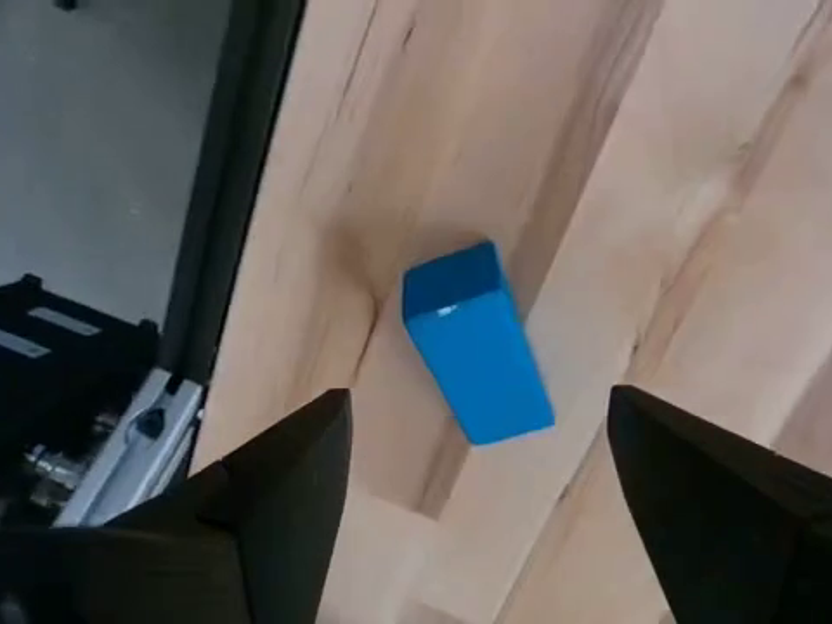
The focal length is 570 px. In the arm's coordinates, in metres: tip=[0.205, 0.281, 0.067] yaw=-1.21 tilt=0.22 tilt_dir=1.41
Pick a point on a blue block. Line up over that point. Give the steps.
Blue block: pixel (474, 344)
Spot straight below the gripper: (507, 332)
Gap right in the image ≈ -0.009 m
Gap up in the image ≈ -0.004 m
Image right, in the arm's axes = (cos(yaw), sin(yaw)) = (cos(-1.21), sin(-1.21)) = (0.353, -0.936)
Image up, in the arm's axes = (-sin(yaw), cos(yaw)) = (0.936, 0.353)
Move = gap right × image right + gap up × image up = -0.009 × (0.353, -0.936) + (-0.004) × (0.936, 0.353) = (-0.007, 0.007) m
New position = tip + move = (0.205, 0.281) + (-0.007, 0.007) = (0.198, 0.288) m
Distance to move = √((-0.007)² + 0.007²) = 0.010 m
Lined up before moving (within 0.02 m)? 0.010 < 0.02, so yes
